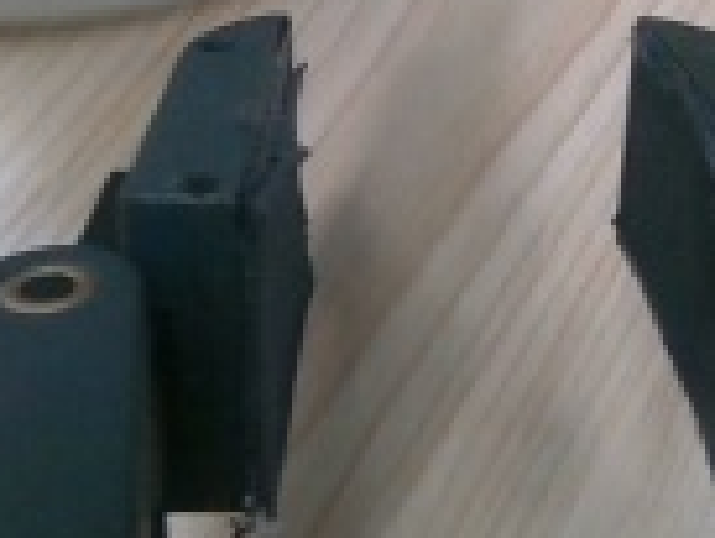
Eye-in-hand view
Q: Can you tell how far the surface at 138,13 is from the camera (millimeters)?
A: Roughly 139 mm.
Q: The surface at 467,504 nearer to the lens than the surface at 112,519? Yes or no?
A: No.
Q: Give me the depth of the surface at 456,331. In millimeters, please.
A: Roughly 130 mm.
Q: Let me know the depth of the surface at 373,185. In millimeters, please.
A: Roughly 134 mm.
Q: At what distance from the camera does the surface at 13,368 appear (millimeters)?
A: Roughly 68 mm.
Q: Range to the surface at 206,206 (millimeters)?
A: Roughly 76 mm.
